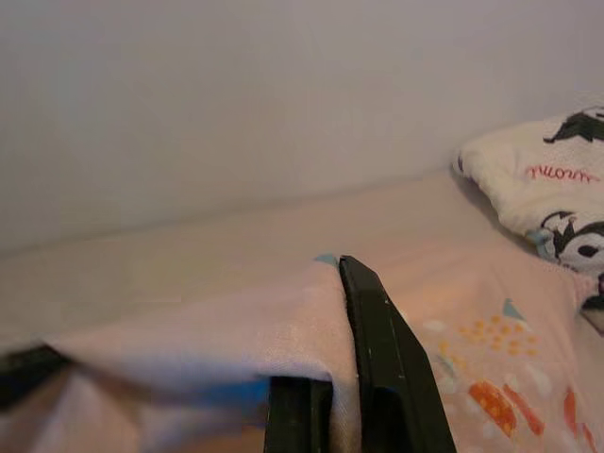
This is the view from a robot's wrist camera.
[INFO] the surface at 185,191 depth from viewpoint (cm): 90.8
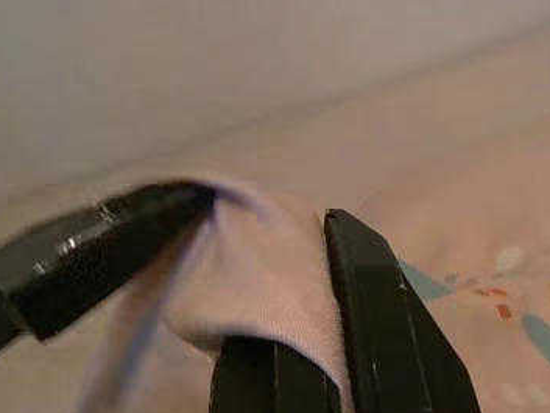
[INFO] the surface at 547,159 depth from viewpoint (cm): 51.2
